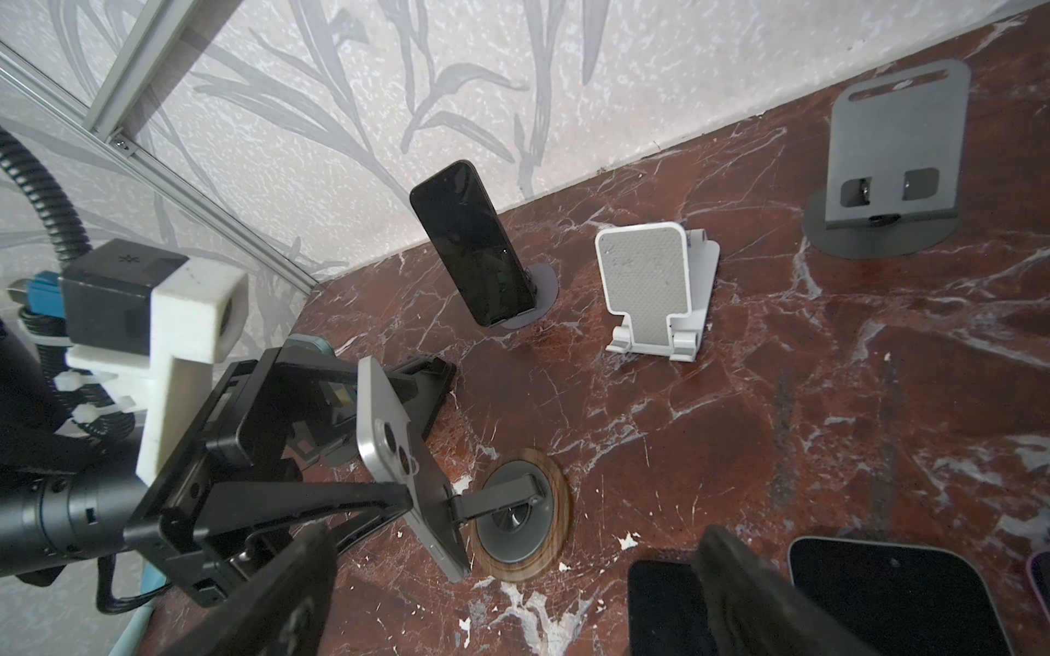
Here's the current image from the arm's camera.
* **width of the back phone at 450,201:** 6.9 cm
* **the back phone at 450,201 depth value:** 33.9 cm
